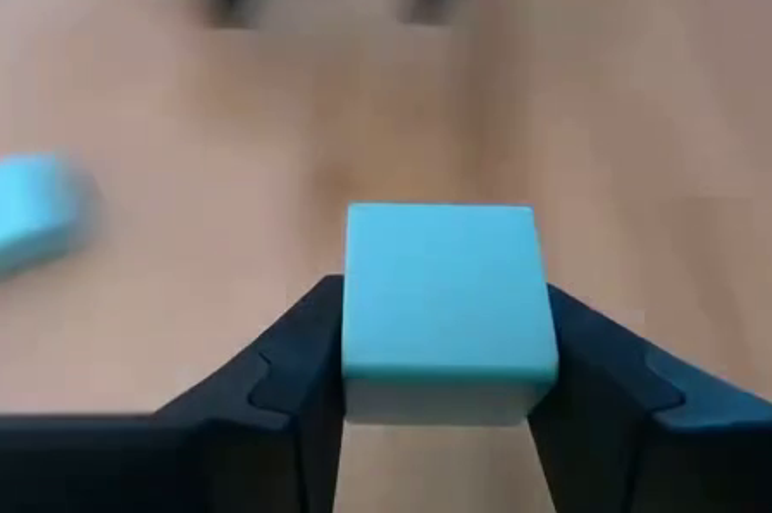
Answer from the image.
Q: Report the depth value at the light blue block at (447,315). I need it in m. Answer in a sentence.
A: In this image, the depth of the light blue block at (447,315) is roughly 0.081 m.
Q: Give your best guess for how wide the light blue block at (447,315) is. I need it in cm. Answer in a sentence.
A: The physical width of the light blue block at (447,315) comes out to 3.1 cm.
